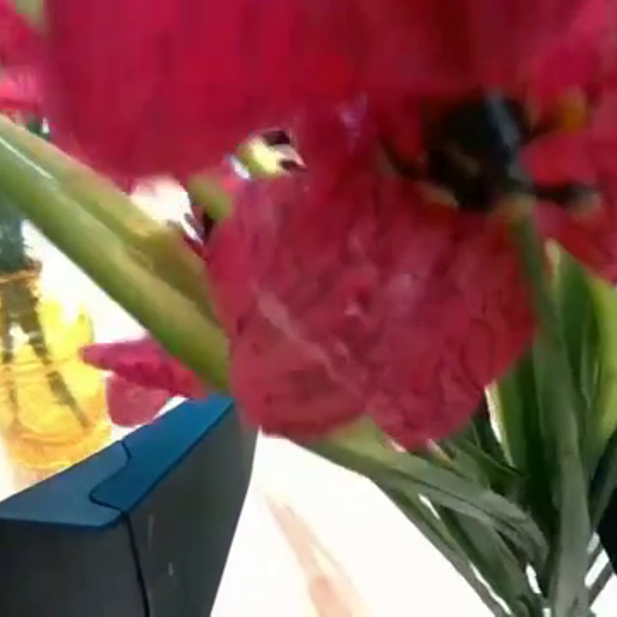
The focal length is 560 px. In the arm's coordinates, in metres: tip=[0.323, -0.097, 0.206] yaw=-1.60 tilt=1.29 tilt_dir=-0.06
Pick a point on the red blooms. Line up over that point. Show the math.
Red blooms: pixel (389, 293)
Spot straight below the gripper: below the picture
Error right in the picture ≈ -0.012 m
Error up in the picture ≈ -0.024 m, ignoring height (the point only appears above the landing spot because of the viewpoint)
Picture right, in the arm's axes = (cos(yaw), sin(yaw)) = (cos(-1.60), sin(-1.60)) = (-0.029, -1.000)
Picture up, in the arm's axes = (-sin(yaw), cos(yaw)) = (1.000, -0.029)
Move = error right × picture right + error up × picture up = -0.012 × (-0.029, -1.000) + (-0.024) × (1.000, -0.029) = (-0.024, 0.013) m
Target = tip + move = (0.323, -0.097) + (-0.024, 0.013) = (0.299, -0.084) m
Distance to move = √((-0.024)² + 0.013²) = 0.027 m
Already lined up (within 0.02 m)? 0.027 ≥ 0.02, so no
